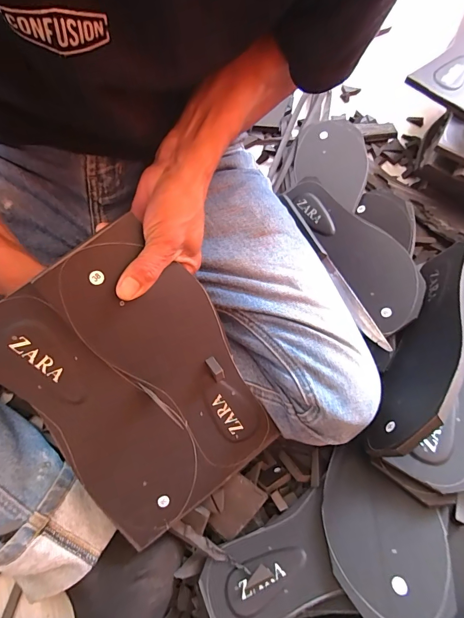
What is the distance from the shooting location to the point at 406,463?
31.5cm

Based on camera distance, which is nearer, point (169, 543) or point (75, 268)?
point (75, 268)

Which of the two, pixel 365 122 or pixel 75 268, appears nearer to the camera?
pixel 75 268

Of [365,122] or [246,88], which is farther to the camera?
[365,122]

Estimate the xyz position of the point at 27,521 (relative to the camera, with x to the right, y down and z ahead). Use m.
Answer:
(-0.187, 0.194, 0.309)

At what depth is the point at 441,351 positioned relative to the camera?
319mm

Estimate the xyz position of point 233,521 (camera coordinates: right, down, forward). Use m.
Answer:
(0.001, 0.218, 0.348)

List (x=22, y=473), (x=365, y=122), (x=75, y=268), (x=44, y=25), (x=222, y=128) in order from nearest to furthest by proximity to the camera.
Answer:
(x=44, y=25), (x=75, y=268), (x=222, y=128), (x=22, y=473), (x=365, y=122)

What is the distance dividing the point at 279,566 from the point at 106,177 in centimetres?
41.2

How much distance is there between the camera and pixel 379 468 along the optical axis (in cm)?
33.7

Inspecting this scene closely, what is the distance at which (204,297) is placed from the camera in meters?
0.303

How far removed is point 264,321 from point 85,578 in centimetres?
29.7

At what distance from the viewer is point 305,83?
298mm

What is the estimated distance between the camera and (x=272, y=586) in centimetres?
30.9

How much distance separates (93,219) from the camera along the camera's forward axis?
14.47 inches

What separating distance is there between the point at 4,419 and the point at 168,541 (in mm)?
210

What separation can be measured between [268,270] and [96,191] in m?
0.194

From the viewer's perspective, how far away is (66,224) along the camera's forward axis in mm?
367

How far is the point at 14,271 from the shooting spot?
11.17 inches

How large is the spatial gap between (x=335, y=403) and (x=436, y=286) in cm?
19.2

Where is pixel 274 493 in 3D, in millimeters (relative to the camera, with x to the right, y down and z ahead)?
(44, 192, 354)

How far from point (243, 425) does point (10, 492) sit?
0.225m

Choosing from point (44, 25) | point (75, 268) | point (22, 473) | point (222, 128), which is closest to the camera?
point (44, 25)
